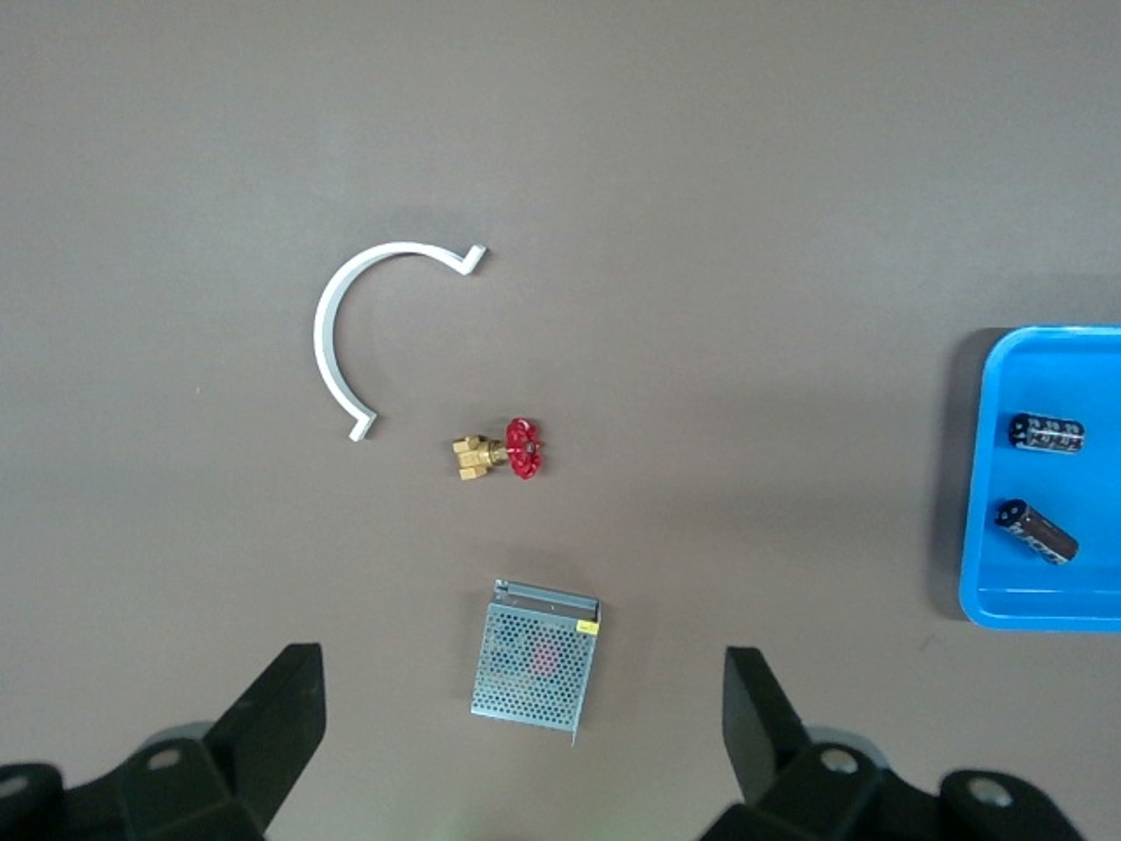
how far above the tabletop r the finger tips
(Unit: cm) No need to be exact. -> 44
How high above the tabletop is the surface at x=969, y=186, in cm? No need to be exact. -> 0
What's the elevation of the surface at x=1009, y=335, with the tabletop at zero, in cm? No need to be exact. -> 3
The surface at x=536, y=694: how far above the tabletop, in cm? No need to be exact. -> 3
